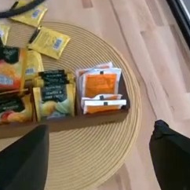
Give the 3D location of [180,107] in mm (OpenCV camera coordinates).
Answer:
(167, 25, 512)

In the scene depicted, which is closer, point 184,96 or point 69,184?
point 69,184

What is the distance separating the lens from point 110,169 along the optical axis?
44.1 cm

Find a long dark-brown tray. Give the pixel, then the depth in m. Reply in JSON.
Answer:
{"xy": [54, 122], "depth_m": 0.418}

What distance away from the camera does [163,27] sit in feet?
1.952

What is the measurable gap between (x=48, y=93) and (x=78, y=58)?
135 millimetres

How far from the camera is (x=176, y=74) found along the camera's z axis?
1.787 ft

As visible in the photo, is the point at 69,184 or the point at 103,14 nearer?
the point at 69,184

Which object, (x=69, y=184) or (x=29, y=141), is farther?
(x=69, y=184)

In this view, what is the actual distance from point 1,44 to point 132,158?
28.8cm

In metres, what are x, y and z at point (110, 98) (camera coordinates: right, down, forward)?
(0.023, 0.005, 0.409)

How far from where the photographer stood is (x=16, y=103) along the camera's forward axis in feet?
1.345

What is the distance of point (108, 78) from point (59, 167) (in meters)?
0.171

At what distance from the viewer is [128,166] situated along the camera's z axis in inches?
17.67

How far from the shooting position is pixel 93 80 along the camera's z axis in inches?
17.04

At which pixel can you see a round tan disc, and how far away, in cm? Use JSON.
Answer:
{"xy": [65, 162], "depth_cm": 43.6}

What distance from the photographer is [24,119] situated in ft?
1.369

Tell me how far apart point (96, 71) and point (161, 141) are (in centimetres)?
33.9

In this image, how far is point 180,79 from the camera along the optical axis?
540 mm
